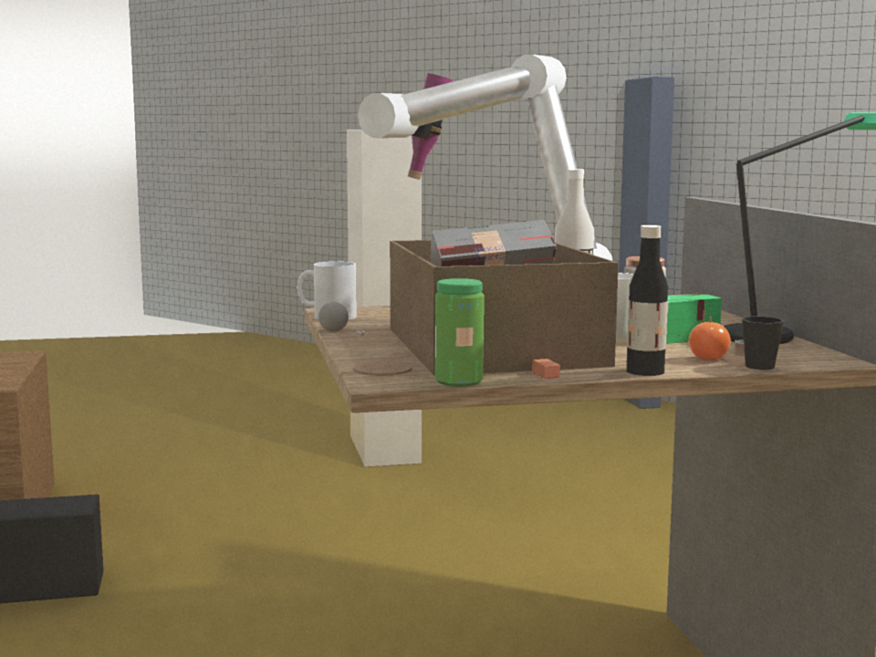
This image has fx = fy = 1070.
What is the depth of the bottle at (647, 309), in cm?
166.6
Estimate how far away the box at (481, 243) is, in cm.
180.9
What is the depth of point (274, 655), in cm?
241.9
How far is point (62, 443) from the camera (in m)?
4.031
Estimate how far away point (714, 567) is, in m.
2.361
